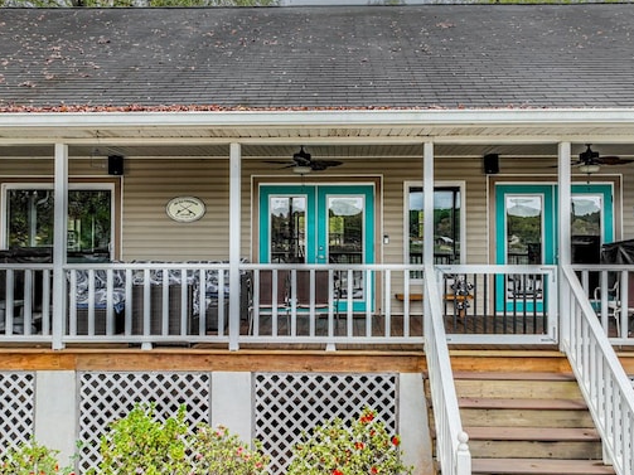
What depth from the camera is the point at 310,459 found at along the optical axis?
4257mm

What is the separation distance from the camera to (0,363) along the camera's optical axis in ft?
15.9

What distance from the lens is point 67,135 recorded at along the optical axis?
484 cm

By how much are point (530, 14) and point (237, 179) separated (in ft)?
21.7

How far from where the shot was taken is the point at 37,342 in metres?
5.01

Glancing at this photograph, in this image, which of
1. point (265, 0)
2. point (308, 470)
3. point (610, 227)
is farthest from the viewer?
point (265, 0)

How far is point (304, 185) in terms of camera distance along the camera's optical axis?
7477mm

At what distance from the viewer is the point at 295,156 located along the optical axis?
594 centimetres

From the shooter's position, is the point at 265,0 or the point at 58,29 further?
the point at 265,0

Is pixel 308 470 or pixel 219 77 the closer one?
pixel 308 470

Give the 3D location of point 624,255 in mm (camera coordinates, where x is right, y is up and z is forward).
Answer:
(3195, -182, 4905)

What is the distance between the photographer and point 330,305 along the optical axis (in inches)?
189

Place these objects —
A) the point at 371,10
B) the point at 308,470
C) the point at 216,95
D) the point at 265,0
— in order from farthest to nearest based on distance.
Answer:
the point at 265,0
the point at 371,10
the point at 216,95
the point at 308,470

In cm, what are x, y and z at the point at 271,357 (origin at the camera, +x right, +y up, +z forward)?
(-44, -117, 476)

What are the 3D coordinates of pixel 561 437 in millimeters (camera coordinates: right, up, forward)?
(2020, -1652, 3946)

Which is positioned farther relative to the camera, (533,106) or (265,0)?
(265,0)

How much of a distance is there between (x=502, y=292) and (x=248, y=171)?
428 cm

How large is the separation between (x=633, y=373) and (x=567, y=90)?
288 cm

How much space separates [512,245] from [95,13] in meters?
8.38

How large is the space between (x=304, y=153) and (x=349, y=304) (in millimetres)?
2160

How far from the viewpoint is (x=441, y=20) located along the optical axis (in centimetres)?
814

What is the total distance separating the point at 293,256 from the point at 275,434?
10.1 ft

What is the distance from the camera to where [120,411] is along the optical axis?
5.23 meters
